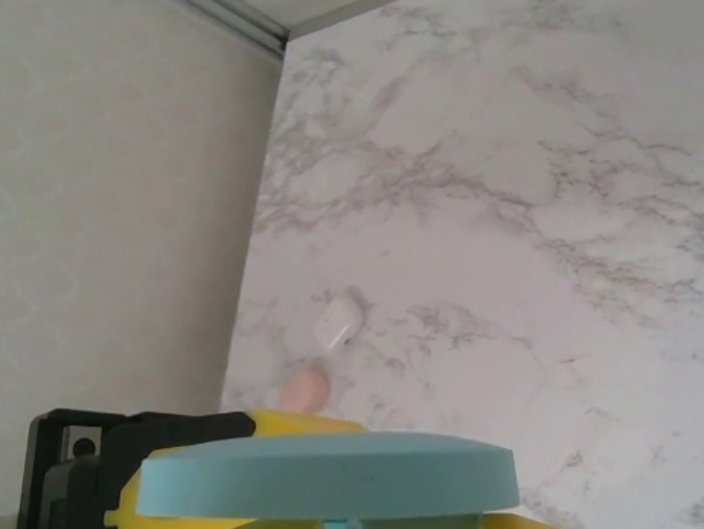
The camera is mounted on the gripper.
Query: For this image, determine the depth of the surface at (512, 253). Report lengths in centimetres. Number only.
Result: 48.1
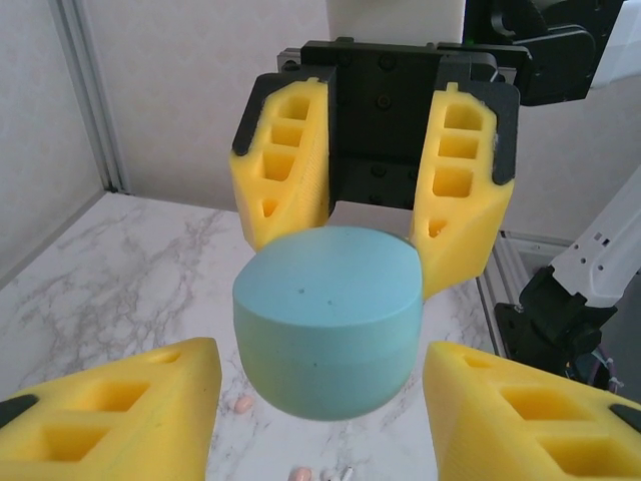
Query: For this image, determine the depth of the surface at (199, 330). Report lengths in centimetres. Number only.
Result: 53.2
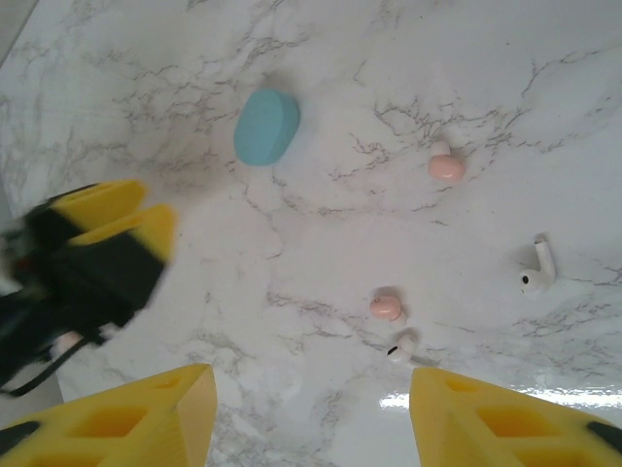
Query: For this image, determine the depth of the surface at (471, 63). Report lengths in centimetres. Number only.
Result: 21.8
